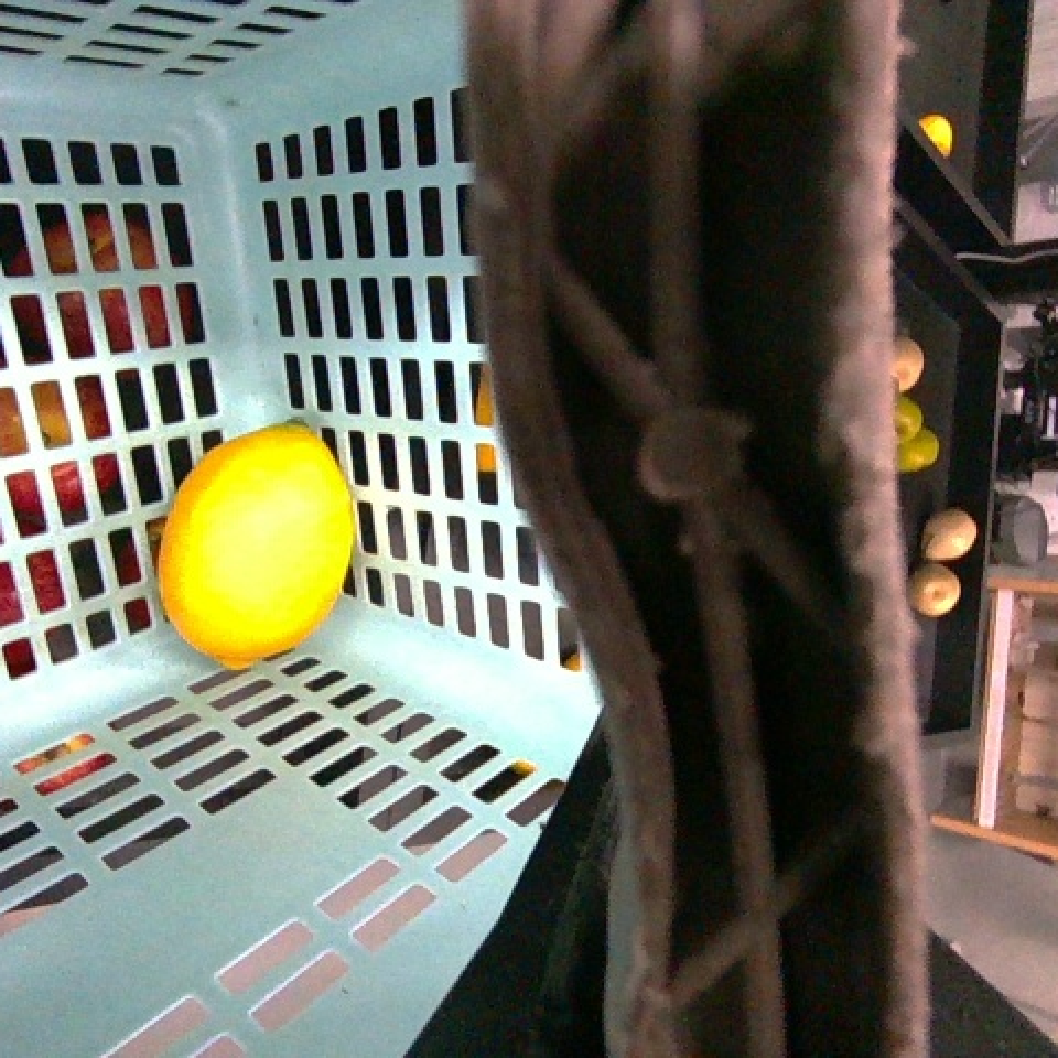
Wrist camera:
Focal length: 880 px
<question>Planning a pinch grasp on the lemon: how wide is it? Reply in plain English.</question>
<answer>Something like 7 centimeters.</answer>
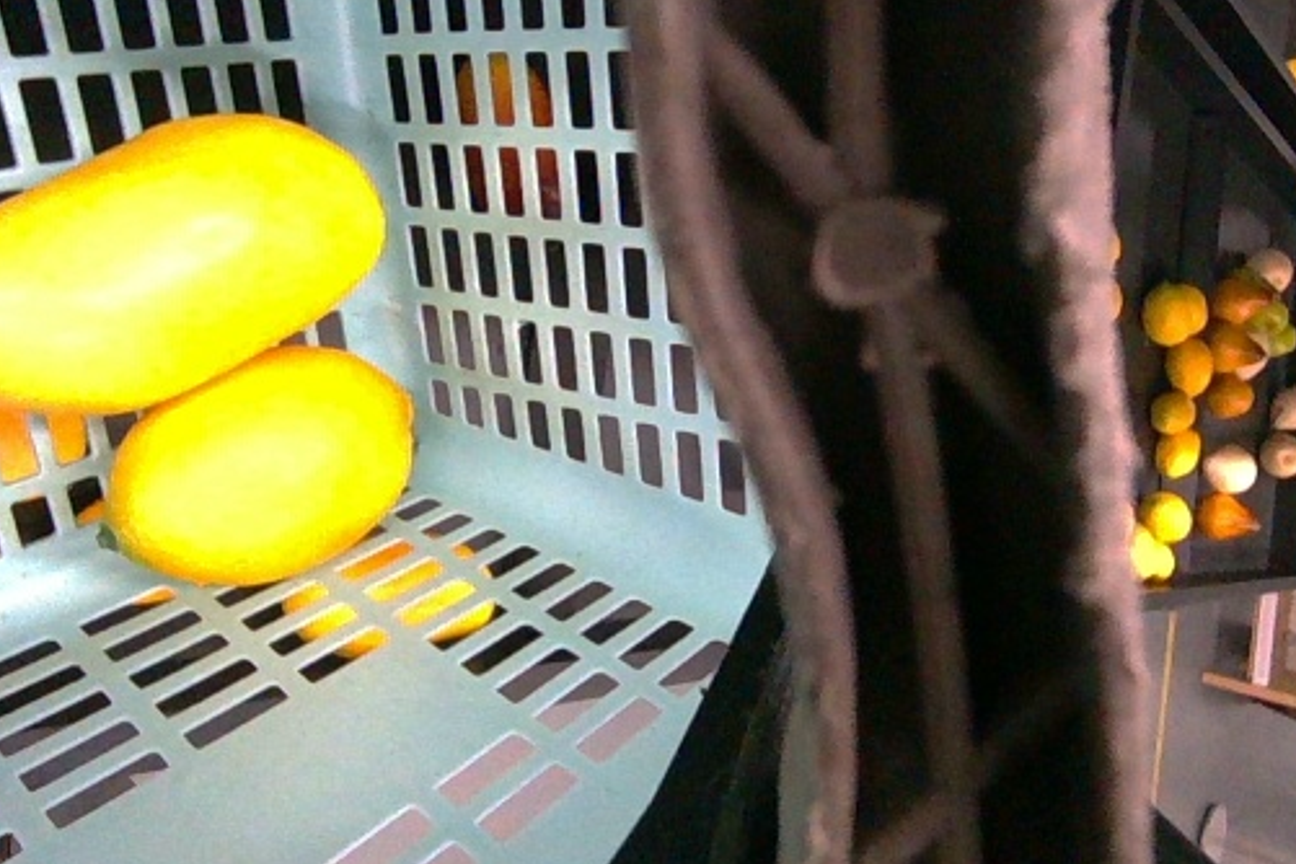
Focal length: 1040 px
<question>Planning a pinch grasp on the shorter lemon: how wide is it? Reply in plain English.</question>
<answer>Something like 6 centimeters.</answer>
